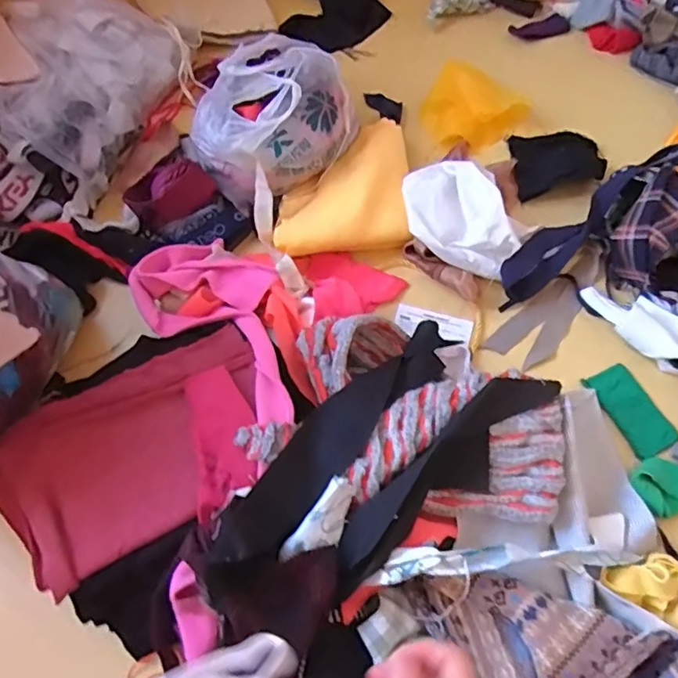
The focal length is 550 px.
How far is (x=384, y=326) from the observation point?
596 millimetres

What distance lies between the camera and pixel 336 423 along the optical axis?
509mm

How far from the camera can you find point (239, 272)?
64.4cm

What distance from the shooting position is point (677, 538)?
0.548 m

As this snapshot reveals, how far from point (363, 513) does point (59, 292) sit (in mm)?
425

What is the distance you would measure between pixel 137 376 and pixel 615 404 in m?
0.516

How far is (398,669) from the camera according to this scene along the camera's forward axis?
346mm

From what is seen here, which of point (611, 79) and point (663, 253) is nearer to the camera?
point (663, 253)

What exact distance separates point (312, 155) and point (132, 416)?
0.373 m

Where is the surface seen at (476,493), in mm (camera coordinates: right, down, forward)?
(127, 143, 511)

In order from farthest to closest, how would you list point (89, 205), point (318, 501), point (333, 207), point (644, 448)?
point (89, 205) > point (333, 207) > point (644, 448) > point (318, 501)

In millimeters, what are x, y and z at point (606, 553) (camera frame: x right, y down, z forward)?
(242, 195, 500)

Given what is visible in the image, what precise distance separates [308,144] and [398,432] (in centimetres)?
37.5

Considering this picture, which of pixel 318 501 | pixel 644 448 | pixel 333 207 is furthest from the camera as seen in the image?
pixel 333 207

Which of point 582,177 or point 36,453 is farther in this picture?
point 582,177

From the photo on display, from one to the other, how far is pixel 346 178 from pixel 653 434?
463 millimetres

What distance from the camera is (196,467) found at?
51.9cm

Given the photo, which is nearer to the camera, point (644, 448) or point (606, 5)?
point (644, 448)

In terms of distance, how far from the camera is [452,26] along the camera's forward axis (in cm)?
86.7

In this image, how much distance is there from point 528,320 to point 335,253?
24.9 cm

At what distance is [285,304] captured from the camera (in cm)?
62.4

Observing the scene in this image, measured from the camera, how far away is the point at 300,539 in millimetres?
454

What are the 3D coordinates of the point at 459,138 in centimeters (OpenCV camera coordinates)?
(16.6, -27.7, 76.3)
